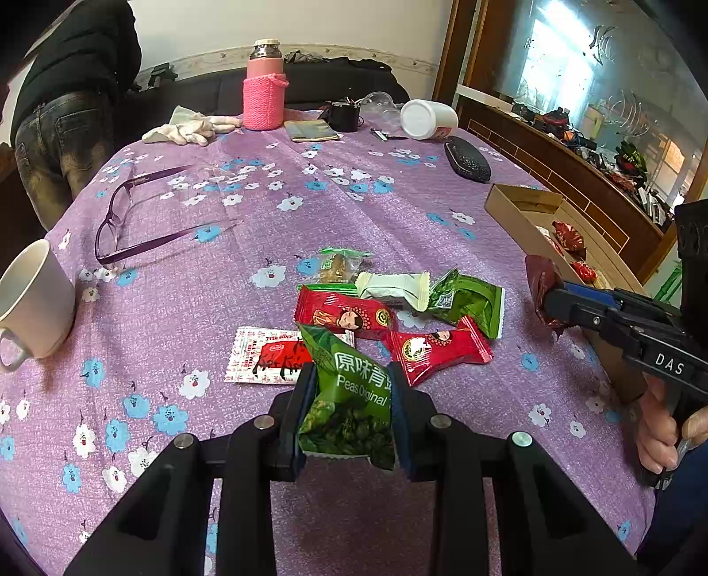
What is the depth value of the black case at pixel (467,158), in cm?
35.3 centimetres
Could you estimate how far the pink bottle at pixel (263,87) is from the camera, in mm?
355 millimetres
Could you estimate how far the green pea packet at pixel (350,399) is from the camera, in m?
0.087 metres
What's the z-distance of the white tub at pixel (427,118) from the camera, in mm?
421 millimetres
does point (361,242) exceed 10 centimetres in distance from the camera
yes
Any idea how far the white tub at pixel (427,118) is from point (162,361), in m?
0.542 metres
